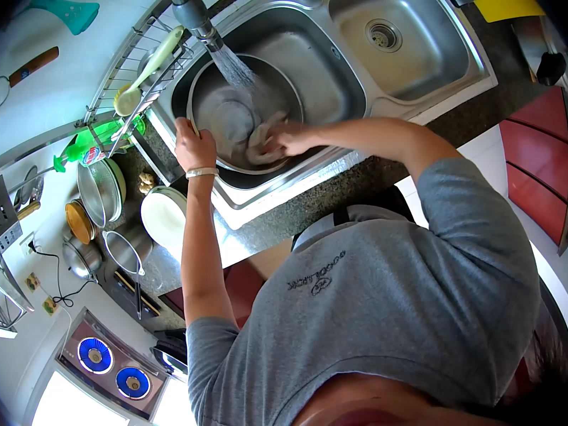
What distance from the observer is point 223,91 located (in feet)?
1.601

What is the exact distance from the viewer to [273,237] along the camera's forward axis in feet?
1.862

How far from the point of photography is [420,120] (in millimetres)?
370

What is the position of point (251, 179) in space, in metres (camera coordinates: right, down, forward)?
(-0.076, -0.079, 0.506)

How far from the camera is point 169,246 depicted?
556mm

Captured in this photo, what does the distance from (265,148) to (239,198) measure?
14.0cm

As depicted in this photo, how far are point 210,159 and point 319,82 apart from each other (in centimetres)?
37.0

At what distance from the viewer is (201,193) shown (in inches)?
13.37

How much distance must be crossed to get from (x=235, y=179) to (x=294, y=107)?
0.254 meters

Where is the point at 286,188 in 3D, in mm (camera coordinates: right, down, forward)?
(7, -56, 496)

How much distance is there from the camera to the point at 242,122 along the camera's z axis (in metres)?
0.542

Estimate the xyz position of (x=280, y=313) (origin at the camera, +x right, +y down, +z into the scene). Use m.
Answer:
(-0.003, 0.118, 0.235)

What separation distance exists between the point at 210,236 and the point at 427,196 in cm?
32.7

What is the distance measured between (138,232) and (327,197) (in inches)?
24.27

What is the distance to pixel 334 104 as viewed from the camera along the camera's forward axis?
532 mm

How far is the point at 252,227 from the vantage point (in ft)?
1.846

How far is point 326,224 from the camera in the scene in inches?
17.73
